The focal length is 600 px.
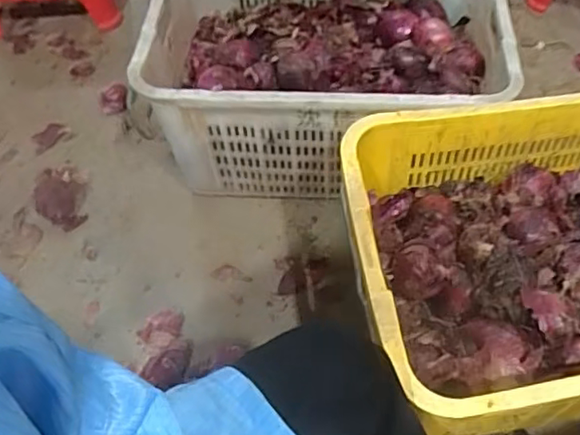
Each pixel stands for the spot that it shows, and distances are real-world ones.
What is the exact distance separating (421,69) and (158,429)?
0.82 metres

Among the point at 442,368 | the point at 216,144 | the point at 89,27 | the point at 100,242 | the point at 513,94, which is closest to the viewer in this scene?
the point at 442,368

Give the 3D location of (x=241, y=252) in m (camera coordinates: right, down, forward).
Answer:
(-0.084, 0.063, 1.093)

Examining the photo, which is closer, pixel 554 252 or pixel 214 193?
pixel 554 252

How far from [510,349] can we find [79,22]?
119.3 centimetres

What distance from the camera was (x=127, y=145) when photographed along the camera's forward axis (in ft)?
4.04

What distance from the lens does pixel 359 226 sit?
0.74 meters

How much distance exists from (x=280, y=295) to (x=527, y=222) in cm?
42.7

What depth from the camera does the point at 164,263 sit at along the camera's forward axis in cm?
109.0

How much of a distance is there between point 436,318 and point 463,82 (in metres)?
0.43

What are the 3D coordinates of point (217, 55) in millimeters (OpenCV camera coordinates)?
(-124, -284, 1078)

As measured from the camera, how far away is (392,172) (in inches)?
36.24

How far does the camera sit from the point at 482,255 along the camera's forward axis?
79.5cm

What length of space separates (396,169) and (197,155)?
0.35 metres

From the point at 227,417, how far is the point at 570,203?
69.0 centimetres

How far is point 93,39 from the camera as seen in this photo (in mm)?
1403

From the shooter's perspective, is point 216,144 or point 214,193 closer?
point 216,144

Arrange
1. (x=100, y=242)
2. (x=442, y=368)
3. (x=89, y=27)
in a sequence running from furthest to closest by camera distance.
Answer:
(x=89, y=27), (x=100, y=242), (x=442, y=368)

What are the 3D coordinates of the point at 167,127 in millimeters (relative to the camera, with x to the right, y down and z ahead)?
(-195, -145, 999)

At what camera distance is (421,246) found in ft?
2.62

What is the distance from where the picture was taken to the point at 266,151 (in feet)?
3.29

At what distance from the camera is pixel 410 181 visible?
94.6 cm

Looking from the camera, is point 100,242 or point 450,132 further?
point 100,242
